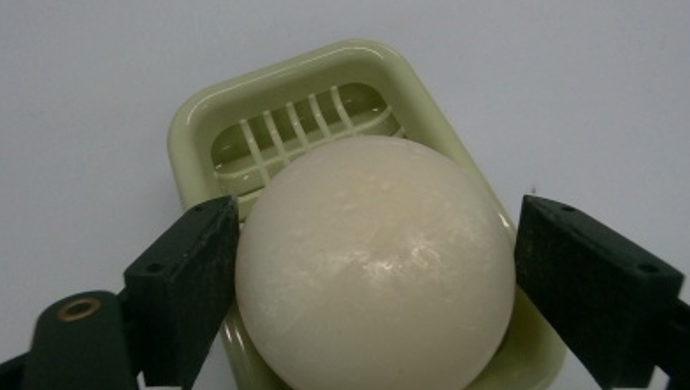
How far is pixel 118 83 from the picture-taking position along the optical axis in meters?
0.17

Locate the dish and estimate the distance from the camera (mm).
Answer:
[229, 118], 131 mm

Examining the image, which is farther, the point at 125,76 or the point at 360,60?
the point at 125,76

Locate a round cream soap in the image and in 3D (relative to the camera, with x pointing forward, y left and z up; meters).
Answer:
[373,271], at (0.075, -0.006, -0.015)

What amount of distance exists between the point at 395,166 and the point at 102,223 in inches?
4.67

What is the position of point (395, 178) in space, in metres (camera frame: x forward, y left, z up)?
(0.084, -0.011, 0.004)

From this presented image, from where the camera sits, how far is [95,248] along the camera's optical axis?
0.14 m

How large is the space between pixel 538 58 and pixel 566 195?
0.217 feet

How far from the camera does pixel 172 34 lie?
0.582 ft

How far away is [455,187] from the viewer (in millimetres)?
85

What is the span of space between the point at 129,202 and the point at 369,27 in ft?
0.42

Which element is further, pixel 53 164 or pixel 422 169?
pixel 53 164

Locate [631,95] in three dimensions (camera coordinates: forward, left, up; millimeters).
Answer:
(163, -121, 42)

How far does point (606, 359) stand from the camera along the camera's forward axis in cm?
6.8

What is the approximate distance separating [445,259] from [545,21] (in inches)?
6.17

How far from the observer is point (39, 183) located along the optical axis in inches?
5.84

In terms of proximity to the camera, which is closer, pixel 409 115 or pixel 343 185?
pixel 343 185

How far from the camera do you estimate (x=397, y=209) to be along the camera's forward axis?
80 mm

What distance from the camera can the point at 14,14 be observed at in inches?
7.20
